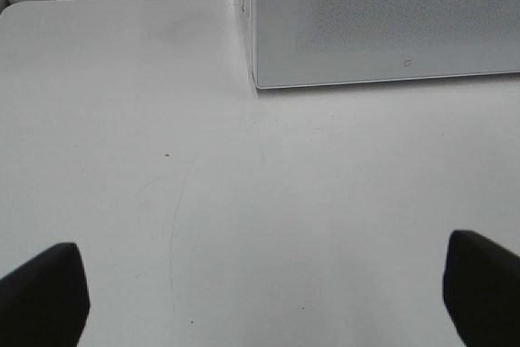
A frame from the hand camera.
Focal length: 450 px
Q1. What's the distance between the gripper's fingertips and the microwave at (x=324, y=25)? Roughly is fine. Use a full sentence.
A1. Distance from the claw tips to the microwave is estimated at 0.39 metres.

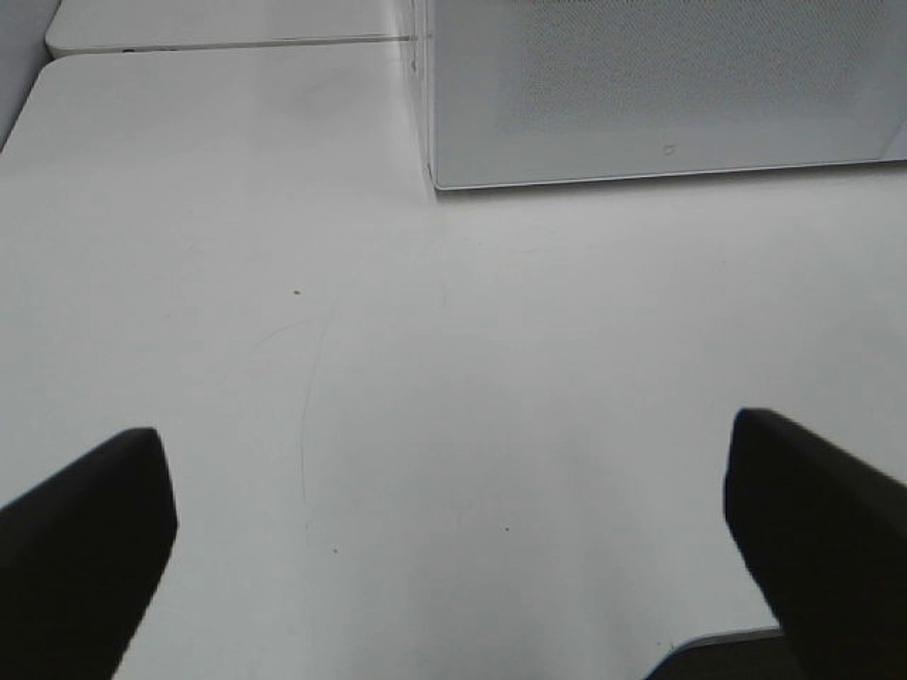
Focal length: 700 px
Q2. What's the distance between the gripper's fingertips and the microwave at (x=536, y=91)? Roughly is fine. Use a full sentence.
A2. Distance from the claw tips to the microwave is estimated at 0.39 metres.

